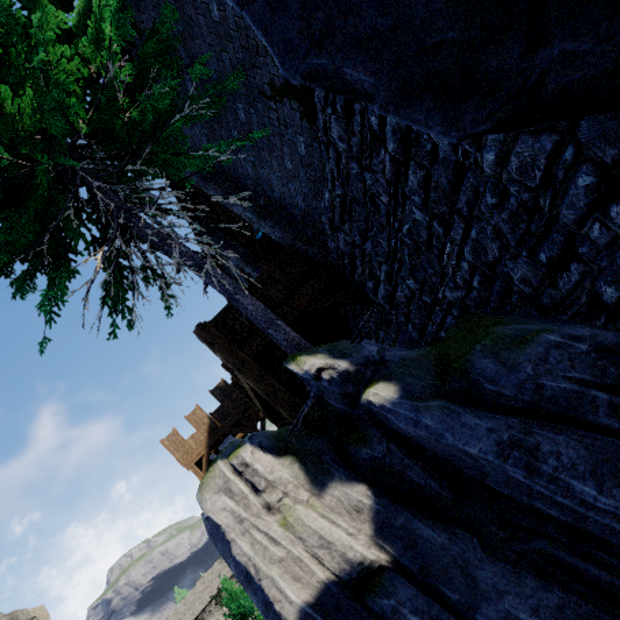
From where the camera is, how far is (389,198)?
6044mm

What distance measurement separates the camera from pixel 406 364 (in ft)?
13.7

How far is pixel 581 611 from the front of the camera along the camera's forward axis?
3005 millimetres

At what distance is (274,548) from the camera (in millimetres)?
4012

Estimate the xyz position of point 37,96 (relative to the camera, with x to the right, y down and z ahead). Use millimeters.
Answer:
(-3269, -2551, 5285)

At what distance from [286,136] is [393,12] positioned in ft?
18.5

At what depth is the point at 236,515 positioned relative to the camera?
4376mm

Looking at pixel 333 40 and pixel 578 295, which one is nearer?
pixel 333 40

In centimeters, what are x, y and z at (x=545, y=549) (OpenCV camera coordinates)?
(181, 185, 331)

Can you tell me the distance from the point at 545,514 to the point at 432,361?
1.48 m

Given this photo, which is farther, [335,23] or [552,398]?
[552,398]

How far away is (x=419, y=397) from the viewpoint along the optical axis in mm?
3613

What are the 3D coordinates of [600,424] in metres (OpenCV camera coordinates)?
(1.92, 0.76, 2.88)

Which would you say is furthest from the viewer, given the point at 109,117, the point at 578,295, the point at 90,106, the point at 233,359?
the point at 233,359

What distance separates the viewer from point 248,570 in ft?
12.9

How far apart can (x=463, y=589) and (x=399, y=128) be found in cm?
441

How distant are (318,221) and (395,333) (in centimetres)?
291

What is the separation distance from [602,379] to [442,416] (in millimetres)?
1107

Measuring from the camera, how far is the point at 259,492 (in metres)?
4.58

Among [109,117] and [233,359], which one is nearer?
[109,117]

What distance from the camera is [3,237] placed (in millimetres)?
6967

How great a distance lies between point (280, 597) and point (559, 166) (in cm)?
399

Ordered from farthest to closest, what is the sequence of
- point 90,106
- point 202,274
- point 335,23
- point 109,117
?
point 90,106, point 109,117, point 202,274, point 335,23
